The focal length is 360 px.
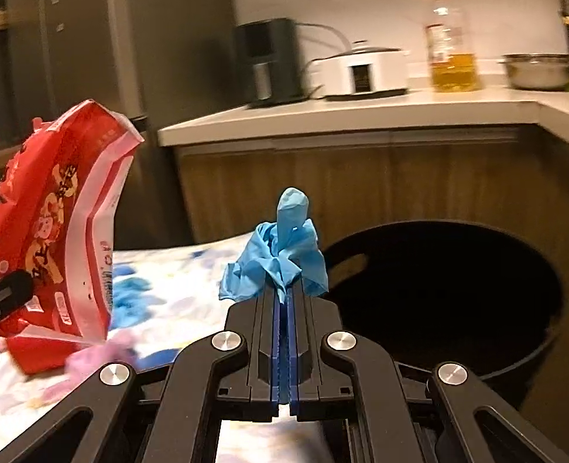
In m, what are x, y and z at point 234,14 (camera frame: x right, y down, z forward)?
(-0.207, -0.877, 1.254)

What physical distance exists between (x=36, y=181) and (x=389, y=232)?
320 millimetres

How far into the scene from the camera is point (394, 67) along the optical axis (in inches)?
36.12

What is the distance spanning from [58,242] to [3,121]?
1.46 m

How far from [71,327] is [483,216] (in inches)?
31.95

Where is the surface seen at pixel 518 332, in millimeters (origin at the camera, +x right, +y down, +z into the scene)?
(226, 106, 283)

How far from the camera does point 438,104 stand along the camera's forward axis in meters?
0.66

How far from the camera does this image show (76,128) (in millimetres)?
171

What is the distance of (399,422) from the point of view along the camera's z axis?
0.06 m

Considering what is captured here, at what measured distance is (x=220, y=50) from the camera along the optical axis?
119.5cm

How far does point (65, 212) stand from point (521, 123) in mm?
803

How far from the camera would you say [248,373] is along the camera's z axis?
0.271 feet

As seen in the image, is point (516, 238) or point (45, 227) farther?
point (516, 238)

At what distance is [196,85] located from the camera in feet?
3.58

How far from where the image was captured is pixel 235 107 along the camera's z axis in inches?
51.36

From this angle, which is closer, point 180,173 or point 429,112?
point 429,112

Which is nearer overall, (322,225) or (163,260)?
(163,260)

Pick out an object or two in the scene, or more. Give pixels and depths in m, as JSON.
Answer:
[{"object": "crumpled blue glove", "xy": [287, 251], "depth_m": 0.127}, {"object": "black trash bin", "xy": [439, 286], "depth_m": 0.367}]
